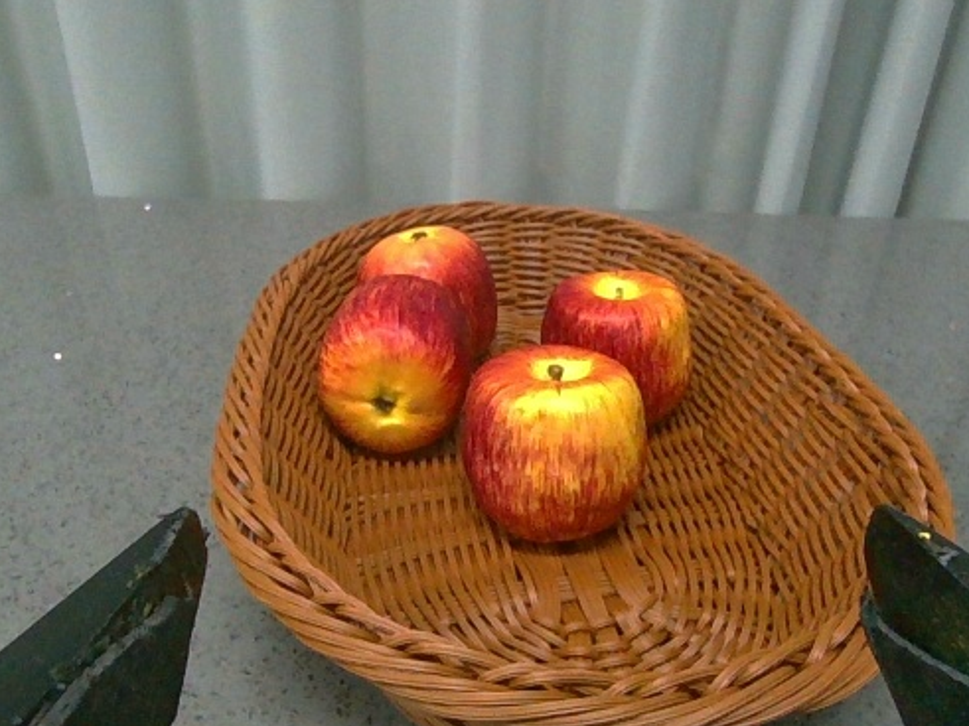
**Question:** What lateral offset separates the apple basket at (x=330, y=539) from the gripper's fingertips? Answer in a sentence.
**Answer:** The left/right gap between the gripper fingers and the apple basket at (x=330, y=539) measures 5.2 cm to the left.

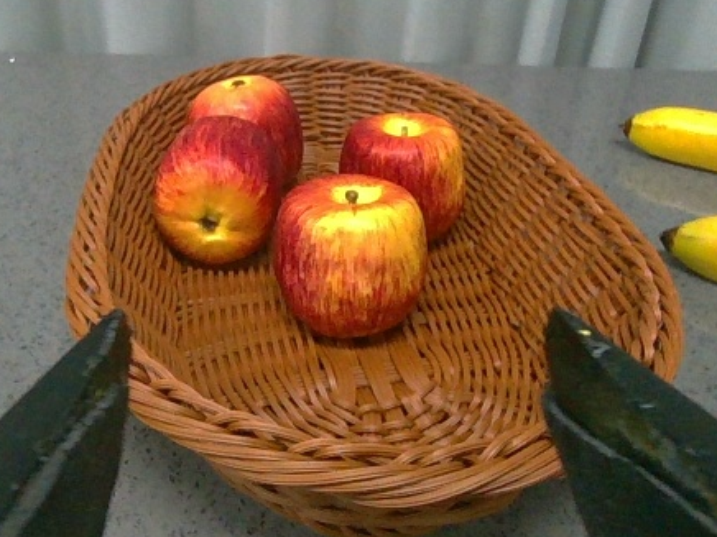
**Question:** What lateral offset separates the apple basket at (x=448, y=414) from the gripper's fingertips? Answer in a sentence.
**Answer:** The left/right gap between the gripper fingers and the apple basket at (x=448, y=414) measures 6.3 cm to the right.

